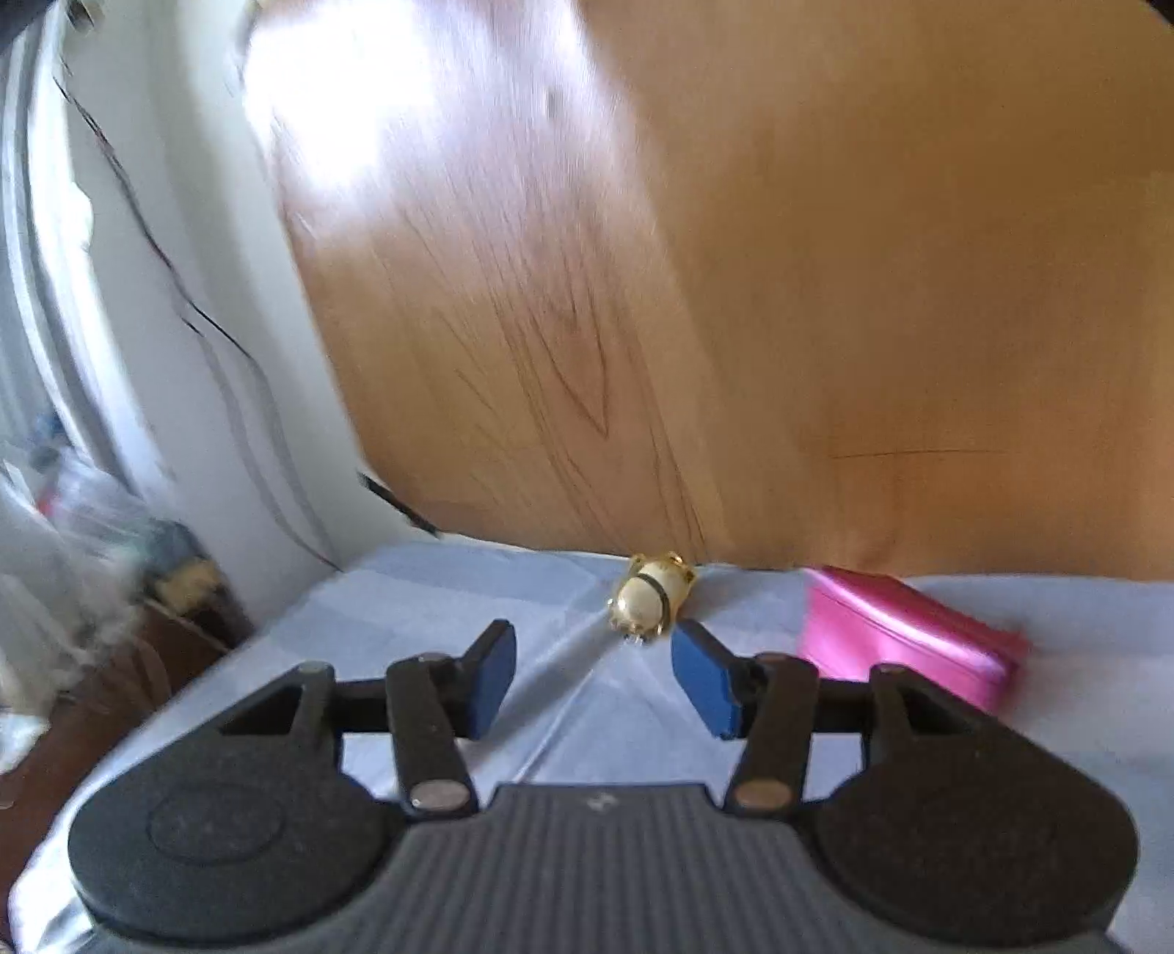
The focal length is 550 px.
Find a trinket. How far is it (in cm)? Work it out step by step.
Position in the image: (650, 599)
Opposite edges: (630, 637), (671, 555)
Span in pixels = sqrt((671 - 630)^2 + (637 - 555)^2) = 92 px
Actual span ≈ 5.2 cm
Distance = focal length * actual span / span in pixels = 550 * 5.2 / 92 = 31.1 cm
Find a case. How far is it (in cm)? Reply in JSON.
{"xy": [903, 639], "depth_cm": 17.5}
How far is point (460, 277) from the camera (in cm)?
30.5
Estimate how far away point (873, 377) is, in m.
0.222
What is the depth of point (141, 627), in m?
0.482
